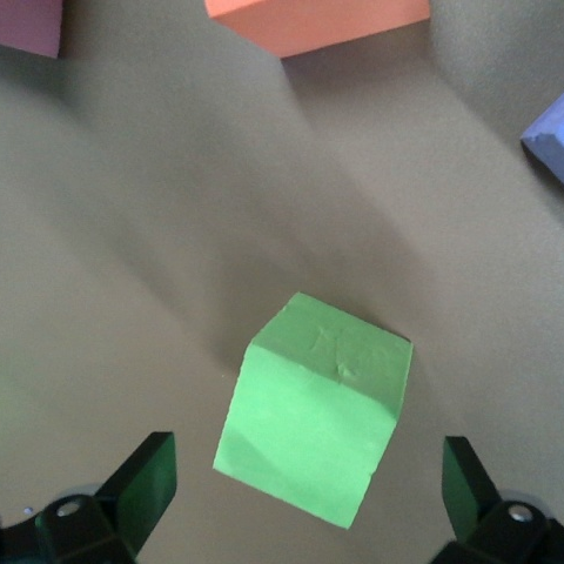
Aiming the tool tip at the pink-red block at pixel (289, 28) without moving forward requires 0.3 inches to the left and 5.9 inches up.
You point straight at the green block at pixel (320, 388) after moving 0.2 inches to the right and 1.1 inches up.
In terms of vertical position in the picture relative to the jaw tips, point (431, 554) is further down.
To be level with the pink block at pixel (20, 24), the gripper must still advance 1.5 inches.
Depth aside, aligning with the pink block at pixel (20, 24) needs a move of 4.8 inches to the left and 6.6 inches up.
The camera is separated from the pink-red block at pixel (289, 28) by 6.1 inches.
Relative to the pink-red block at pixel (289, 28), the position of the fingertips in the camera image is lower.
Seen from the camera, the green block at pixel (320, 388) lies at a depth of 6.3 inches.
